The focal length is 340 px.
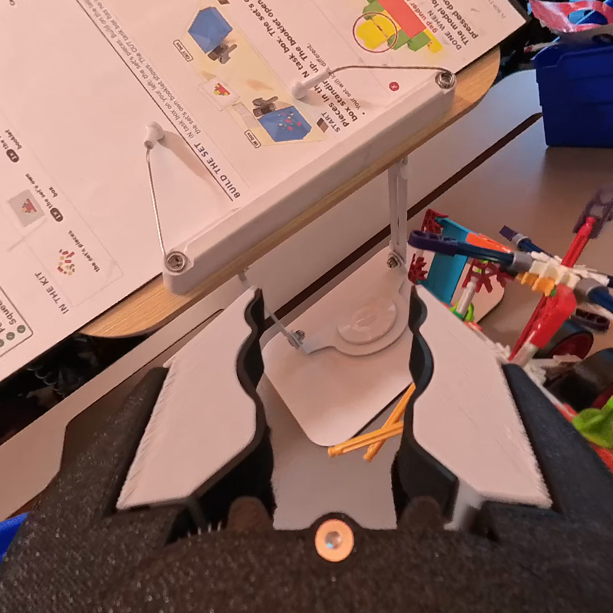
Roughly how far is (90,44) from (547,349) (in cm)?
34.0

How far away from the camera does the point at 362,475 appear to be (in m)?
0.237

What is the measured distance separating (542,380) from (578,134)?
0.364m

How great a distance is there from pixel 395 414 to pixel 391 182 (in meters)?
0.187

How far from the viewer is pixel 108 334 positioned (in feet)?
0.668

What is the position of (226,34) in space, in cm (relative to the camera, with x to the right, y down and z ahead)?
(-4.8, -17.4, 23.4)

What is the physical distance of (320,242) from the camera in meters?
0.508

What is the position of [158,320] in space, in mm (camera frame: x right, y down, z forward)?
(-83, 9, 205)

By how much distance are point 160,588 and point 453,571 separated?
0.133 ft

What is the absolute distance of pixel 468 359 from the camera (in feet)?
0.287

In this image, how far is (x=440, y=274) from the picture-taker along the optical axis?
258 millimetres

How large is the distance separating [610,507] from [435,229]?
24.1 cm

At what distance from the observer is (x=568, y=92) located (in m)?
0.349

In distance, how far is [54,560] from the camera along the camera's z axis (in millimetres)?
55

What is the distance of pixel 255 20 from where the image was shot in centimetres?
23.5

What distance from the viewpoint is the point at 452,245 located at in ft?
0.513

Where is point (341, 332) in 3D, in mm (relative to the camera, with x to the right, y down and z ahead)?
(38, 27, 336)
